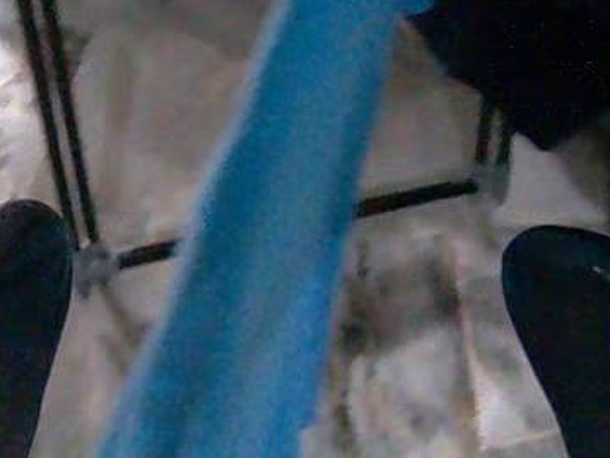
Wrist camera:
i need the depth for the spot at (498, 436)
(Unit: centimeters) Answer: 77.4
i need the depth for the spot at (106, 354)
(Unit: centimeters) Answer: 76.3
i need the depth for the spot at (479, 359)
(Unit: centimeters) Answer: 83.0
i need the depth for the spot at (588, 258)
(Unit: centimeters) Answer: 8.5
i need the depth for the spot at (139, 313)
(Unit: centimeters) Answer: 79.9
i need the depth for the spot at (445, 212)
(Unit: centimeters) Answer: 95.5
